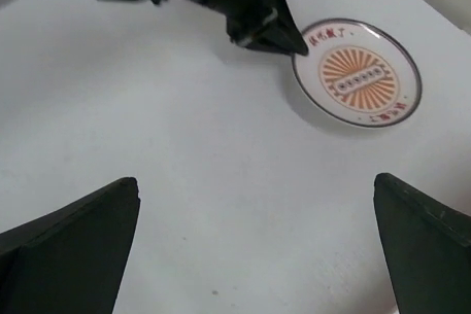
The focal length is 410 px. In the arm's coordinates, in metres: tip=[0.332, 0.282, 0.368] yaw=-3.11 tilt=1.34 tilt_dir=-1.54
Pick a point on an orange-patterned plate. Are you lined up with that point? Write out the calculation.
Orange-patterned plate: at (358, 74)
Going straight down, the gripper lands at: (263, 285)
Gap right in the picture ≈ 0.127 m
Gap up in the picture ≈ 0.264 m
Picture right, in the arm's axes = (cos(yaw), sin(yaw)) = (cos(-3.11), sin(-3.11)) = (-1.000, -0.032)
Picture up, in the arm's axes = (-sin(yaw), cos(yaw)) = (0.032, -1.000)
Move = gap right · picture right + gap up · picture up = 0.127 · (-1.000, -0.032) + 0.264 · (0.032, -1.000) = (-0.119, -0.268) m
New position = tip + move = (0.332, 0.282) + (-0.119, -0.268) = (0.213, 0.014) m
Distance to move = √((-0.119)² + (-0.268)²) = 0.293 m
Lined up (within 0.02 m)? 0.293 ≥ 0.02, so no
